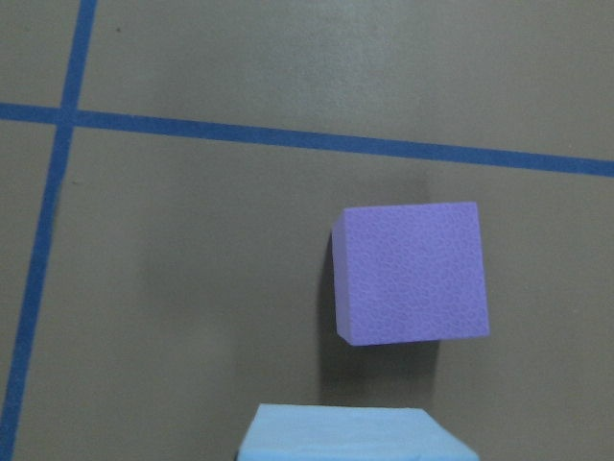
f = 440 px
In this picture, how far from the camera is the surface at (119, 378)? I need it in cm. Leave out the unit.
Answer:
24.0
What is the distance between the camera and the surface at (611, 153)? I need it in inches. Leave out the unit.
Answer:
10.6
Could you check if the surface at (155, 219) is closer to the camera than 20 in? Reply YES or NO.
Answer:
YES
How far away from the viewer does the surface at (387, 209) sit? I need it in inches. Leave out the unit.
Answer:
7.8
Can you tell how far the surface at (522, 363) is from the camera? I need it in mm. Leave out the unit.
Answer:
251
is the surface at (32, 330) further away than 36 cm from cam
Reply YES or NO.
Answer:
NO
